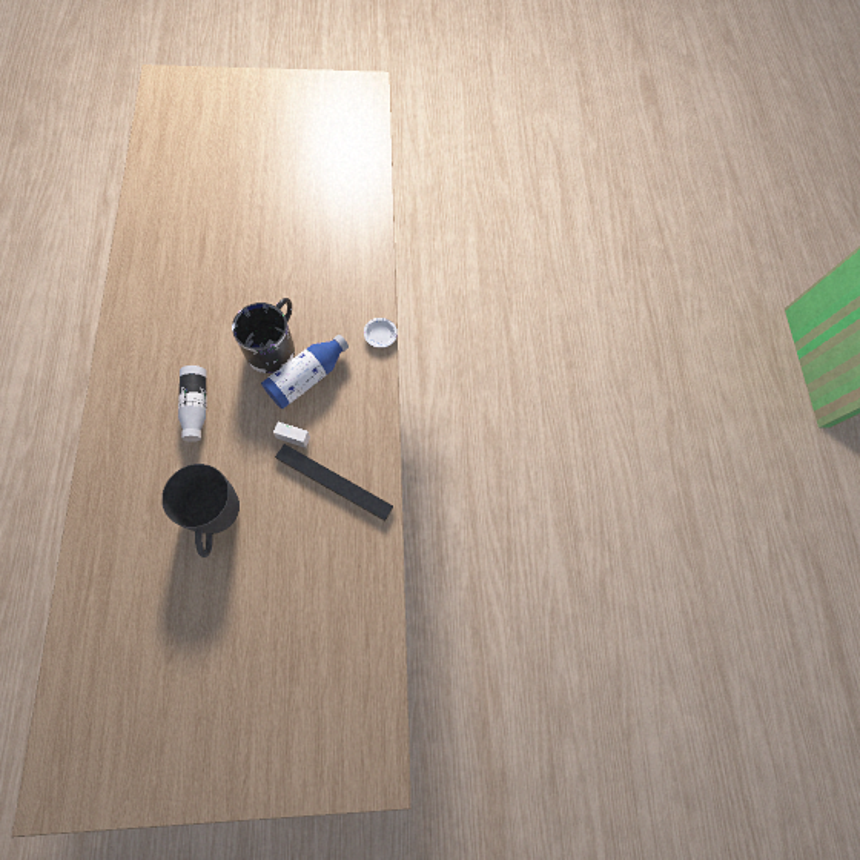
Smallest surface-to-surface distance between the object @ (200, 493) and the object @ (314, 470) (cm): 8.4 cm
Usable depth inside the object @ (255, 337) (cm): 8.5 cm
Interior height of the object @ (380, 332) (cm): 1.0 cm
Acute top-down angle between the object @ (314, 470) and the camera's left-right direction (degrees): 29 deg
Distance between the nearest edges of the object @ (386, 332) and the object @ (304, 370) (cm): 3.8 cm
